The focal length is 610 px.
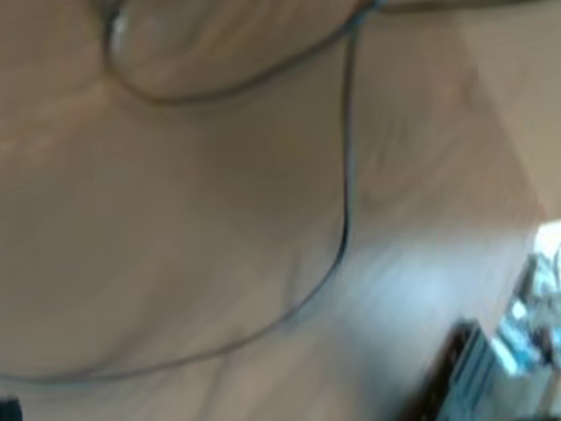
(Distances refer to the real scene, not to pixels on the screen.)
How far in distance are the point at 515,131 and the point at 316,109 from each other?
18.24 inches

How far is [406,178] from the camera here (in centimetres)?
68.2

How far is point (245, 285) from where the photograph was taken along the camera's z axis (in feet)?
1.557

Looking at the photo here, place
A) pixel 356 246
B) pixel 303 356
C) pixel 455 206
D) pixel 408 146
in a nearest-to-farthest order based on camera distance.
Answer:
pixel 303 356 → pixel 356 246 → pixel 408 146 → pixel 455 206

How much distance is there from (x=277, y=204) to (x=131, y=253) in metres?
0.152

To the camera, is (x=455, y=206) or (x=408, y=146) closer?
(x=408, y=146)

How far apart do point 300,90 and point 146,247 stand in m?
0.240

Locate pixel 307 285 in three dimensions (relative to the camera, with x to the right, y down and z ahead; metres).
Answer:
(0.024, 0.064, 0.524)

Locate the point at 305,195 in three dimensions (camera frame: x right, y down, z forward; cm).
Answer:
(2.3, -1.3, 55.1)

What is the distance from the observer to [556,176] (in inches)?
36.41

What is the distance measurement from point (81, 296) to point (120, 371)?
0.053m

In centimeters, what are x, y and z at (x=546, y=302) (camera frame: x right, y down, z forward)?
(124.0, 42.7, 277.2)

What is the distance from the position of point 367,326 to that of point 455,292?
177mm

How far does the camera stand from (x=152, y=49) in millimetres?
463

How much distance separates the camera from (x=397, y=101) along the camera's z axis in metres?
0.707

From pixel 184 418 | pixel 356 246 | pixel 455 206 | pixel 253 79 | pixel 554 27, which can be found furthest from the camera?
pixel 554 27

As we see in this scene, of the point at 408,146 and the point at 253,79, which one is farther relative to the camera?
the point at 408,146

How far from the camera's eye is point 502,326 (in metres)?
0.768

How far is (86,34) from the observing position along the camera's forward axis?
1.391 ft

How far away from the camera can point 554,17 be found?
2.654ft

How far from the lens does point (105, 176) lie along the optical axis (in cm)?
40.9

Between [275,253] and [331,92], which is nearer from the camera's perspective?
[275,253]

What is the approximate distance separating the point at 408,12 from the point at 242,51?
13.33 inches
